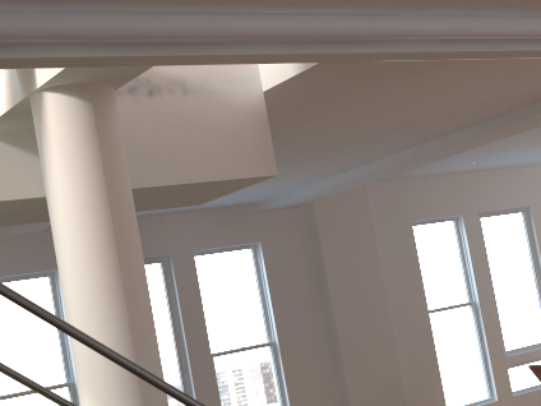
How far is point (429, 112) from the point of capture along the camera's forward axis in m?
7.48

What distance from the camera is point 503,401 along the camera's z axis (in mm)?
12482

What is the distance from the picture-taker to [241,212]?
11.2 m

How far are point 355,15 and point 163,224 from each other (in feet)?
25.3

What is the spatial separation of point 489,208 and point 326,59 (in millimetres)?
9794

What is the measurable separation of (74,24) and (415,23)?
3.41 feet

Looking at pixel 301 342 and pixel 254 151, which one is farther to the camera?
pixel 301 342

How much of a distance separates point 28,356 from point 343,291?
3.19 m

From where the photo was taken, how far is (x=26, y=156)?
17.1 ft

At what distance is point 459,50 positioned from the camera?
141 inches

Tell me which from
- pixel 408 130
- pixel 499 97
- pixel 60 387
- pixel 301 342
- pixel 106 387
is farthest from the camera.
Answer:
pixel 301 342

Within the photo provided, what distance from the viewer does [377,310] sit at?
11676mm

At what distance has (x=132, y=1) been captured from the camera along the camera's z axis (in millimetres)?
2792

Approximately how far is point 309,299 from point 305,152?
134 inches

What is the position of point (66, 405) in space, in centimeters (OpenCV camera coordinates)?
(-65, 65, 374)

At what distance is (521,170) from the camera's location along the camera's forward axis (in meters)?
13.3

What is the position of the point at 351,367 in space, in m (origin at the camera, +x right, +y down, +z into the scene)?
(0.82, 1.66, 11.40)

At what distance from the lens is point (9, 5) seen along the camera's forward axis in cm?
268

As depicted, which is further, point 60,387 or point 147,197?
point 60,387

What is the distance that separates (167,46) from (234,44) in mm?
201

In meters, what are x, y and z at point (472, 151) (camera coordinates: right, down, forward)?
(1.95, -0.50, 10.79)

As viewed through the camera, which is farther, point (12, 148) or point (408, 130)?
point (408, 130)

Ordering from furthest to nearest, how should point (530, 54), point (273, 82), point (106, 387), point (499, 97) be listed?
point (499, 97)
point (273, 82)
point (106, 387)
point (530, 54)
